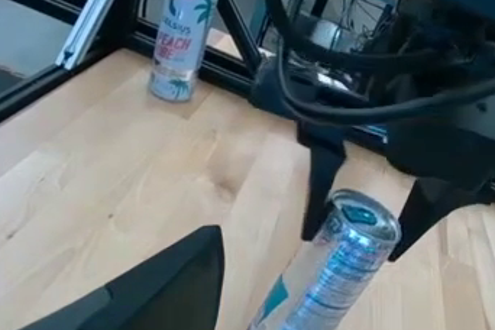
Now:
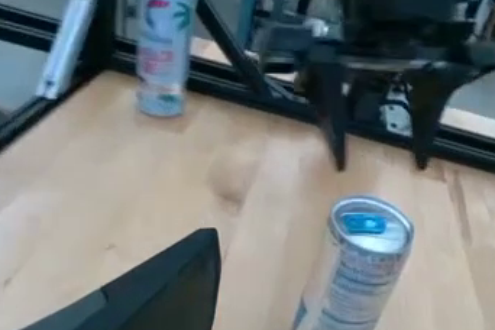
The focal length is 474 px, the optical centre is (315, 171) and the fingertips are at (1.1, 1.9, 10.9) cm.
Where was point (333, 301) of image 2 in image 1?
[322, 285]
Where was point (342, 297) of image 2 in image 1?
[331, 281]
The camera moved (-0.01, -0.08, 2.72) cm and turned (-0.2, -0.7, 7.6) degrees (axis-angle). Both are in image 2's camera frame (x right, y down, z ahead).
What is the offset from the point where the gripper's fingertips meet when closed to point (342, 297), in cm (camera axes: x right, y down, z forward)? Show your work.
In image 1: (331, 281)
Lens distortion: too large to triangulate
Depth by eye ≈ 27.0 cm
Right of the camera = (x − centre x) × depth ÷ focal length = (342 − 315) × 27.0 ÷ 474 = 1.5 cm
Down from the camera = (y − centre y) × depth ÷ focal length = (297 − 171) × 27.0 ÷ 474 = 7.2 cm
Offset = (right, down, depth) − fingertips = (1.5, 7.2, 27.0) − (1.1, 1.9, 10.9) = (0.4, 5.3, 16.1) cm
Between the fingers? no
